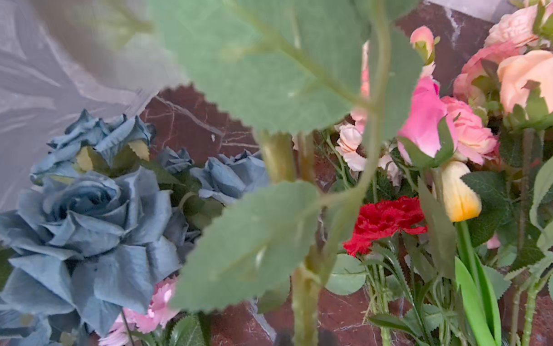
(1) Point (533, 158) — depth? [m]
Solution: Maybe 0.225 m.
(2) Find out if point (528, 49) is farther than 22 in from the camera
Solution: No.
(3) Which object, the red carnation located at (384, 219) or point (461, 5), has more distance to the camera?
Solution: Point (461, 5) is more distant.
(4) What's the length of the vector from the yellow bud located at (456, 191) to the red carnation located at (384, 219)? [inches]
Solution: I get 2.4 in.
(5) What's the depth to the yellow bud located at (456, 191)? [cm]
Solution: I'd say 21.9 cm.
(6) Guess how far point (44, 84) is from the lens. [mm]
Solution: About 357 mm from the camera.
